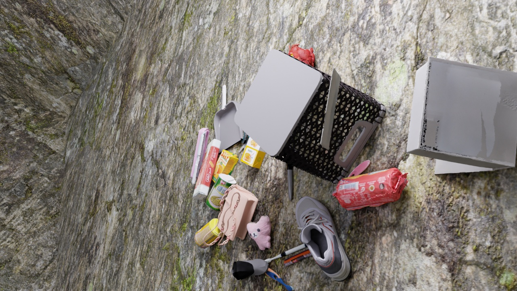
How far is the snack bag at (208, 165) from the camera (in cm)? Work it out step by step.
Opposite edges: (215, 138), (198, 199)
Physical span ≈ 23.0 cm
Span in pixels = √((215 − 198)² + (199 − 138)²) = 63 px
Focal length ≈ 370 px
Depth = focal length × physical span ÷ span in pixels = 370 × 23.0 ÷ 63 = 135.1 cm
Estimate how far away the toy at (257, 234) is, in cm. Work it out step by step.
Opposite edges: (261, 216), (261, 250)
Physical span ≈ 10.3 cm
Span in pixels = 250 − 216 = 34 px
Depth = focal length × physical span ÷ span in pixels = 370 × 10.3 ÷ 34 = 112.1 cm
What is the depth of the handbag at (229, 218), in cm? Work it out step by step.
Opposite edges: (242, 187), (219, 245)
Physical span ≈ 19.8 cm
Span in pixels = √((242 − 219)² + (245 − 187)²) = 62 px
Depth = focal length × physical span ÷ span in pixels = 370 × 19.8 ÷ 62 = 118.2 cm
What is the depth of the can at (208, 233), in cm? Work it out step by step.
Opposite edges: (194, 239), (218, 219)
Physical span ≈ 10.9 cm
Span in pixels = √((218 − 194)² + (239 − 219)²) = 31 px
Depth = focal length × physical span ÷ span in pixels = 370 × 10.9 ÷ 31 = 130.1 cm
